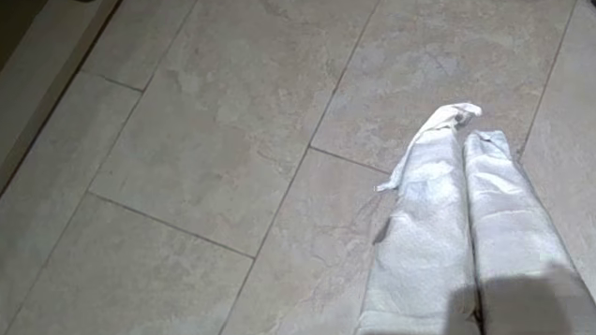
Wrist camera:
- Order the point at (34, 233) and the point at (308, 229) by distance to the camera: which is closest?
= point at (308, 229)
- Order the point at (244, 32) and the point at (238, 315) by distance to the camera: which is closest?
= point at (238, 315)
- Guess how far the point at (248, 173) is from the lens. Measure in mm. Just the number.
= 1078
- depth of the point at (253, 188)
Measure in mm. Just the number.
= 1065
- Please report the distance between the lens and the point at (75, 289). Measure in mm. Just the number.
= 1104
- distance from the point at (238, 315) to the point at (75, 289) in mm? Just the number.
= 303
